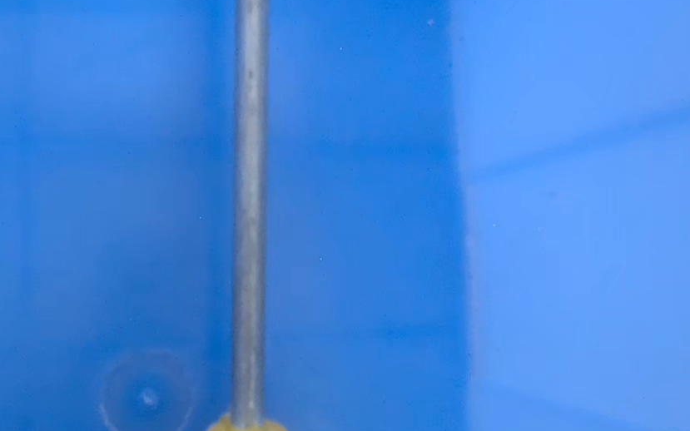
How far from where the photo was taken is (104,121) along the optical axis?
0.323ft

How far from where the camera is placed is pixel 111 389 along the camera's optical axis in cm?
9.5

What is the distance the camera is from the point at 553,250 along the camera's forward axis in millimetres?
97

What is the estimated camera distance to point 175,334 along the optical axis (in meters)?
0.099

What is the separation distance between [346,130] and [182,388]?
0.057 metres

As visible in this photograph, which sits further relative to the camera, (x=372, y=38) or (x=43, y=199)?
(x=372, y=38)

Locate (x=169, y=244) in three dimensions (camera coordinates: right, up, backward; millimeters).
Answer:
(-33, -5, -101)

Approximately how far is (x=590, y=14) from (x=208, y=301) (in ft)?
0.246

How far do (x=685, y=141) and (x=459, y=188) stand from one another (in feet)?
0.149

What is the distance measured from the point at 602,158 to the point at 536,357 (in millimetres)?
32

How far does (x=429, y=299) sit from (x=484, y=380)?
0.017 m

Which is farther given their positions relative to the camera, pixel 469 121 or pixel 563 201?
pixel 469 121

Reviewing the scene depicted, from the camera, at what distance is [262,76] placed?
9.8 cm

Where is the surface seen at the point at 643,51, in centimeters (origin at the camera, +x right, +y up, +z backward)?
(3.8, 2.0, -8.4)

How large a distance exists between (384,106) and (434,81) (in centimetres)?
1.2

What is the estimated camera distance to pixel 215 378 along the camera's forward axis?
10.1cm

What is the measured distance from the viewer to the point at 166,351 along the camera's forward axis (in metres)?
0.099

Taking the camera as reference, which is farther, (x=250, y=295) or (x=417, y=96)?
(x=417, y=96)

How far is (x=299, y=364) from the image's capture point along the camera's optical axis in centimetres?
10.7

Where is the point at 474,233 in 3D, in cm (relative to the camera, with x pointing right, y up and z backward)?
(2.4, -0.4, -11.6)

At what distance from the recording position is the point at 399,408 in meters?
0.113
